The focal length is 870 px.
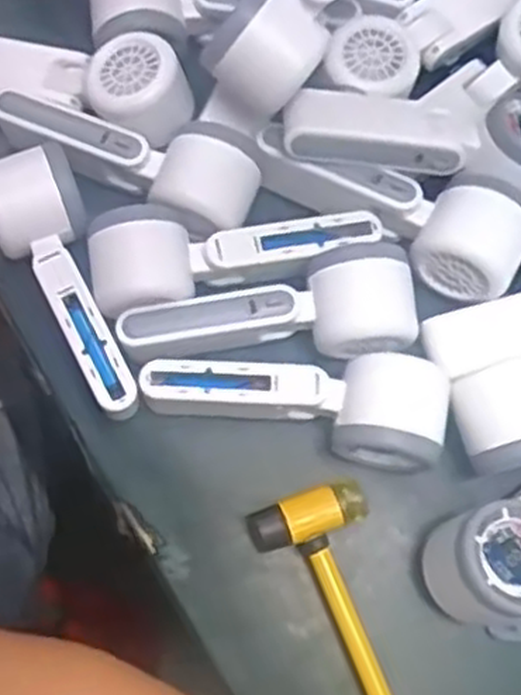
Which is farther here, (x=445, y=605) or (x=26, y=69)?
(x=26, y=69)

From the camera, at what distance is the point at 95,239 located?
19.22 inches

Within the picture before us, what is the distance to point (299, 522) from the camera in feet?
1.587

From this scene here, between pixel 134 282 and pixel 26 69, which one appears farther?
pixel 26 69

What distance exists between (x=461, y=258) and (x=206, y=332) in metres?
0.147

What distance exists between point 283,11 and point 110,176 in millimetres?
139

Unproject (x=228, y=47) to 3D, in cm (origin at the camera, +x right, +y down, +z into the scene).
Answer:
(-1.8, -16.5, 48.2)

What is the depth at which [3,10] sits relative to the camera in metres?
0.560

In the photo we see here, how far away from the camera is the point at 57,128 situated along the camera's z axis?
0.516 m

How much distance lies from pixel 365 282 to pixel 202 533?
6.74 inches

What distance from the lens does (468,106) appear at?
0.565 meters

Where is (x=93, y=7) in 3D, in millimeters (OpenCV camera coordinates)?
(-104, -211, 535)

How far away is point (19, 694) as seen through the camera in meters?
0.350

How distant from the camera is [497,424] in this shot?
50.9 centimetres

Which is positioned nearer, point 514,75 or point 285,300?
point 285,300

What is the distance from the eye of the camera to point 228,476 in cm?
51.6

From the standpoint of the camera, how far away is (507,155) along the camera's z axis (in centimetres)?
51.9

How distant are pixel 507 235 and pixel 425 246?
0.146 ft

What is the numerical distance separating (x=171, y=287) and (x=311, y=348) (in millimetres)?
96

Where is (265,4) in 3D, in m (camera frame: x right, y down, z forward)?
(0.002, -0.182, 0.467)

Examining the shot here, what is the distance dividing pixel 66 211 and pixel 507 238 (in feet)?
0.815
